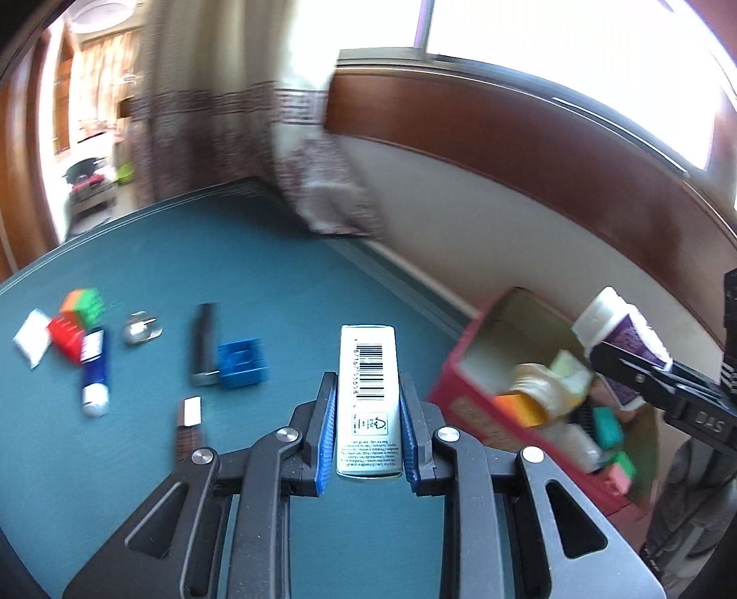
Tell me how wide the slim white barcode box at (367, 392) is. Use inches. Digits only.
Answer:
0.9
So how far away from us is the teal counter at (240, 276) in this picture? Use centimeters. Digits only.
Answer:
30.0
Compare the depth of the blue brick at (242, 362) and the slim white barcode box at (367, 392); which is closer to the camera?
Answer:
slim white barcode box
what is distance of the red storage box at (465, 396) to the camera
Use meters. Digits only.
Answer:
0.181
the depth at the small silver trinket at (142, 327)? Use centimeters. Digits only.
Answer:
20.2
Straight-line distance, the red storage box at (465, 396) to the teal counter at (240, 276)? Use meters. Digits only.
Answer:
0.261
